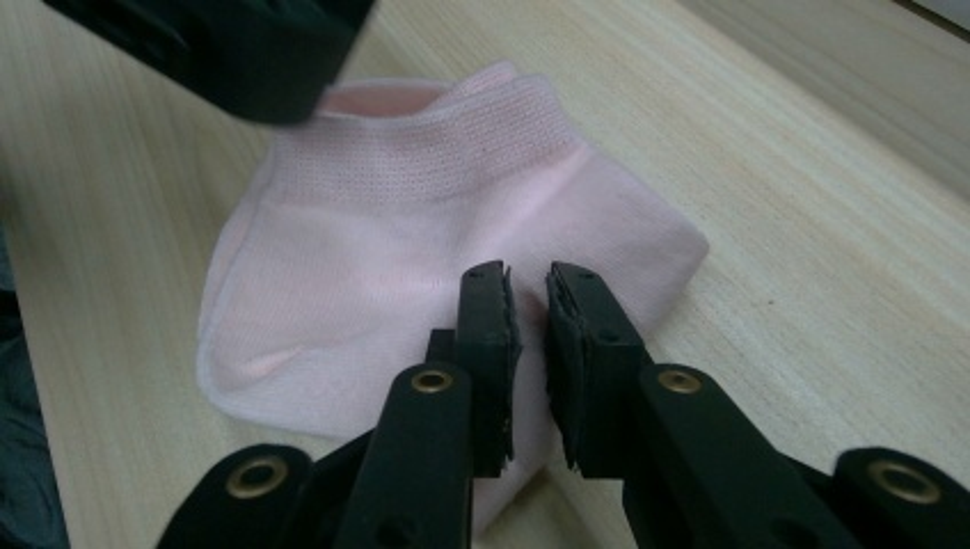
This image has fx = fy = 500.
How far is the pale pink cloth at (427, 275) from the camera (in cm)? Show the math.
Actual size ≈ 8.2 cm
Opposite edges: (302, 430), (561, 113)
Size in pixels = √((561 - 302)² + (430 - 113)²) = 409 px
Depth = focal length × actual size / size in pixels = 500 × 8.2 / 409 = 10.0 cm
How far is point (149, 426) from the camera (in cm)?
12.2
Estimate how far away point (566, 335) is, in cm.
7.9
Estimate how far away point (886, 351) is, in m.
0.107
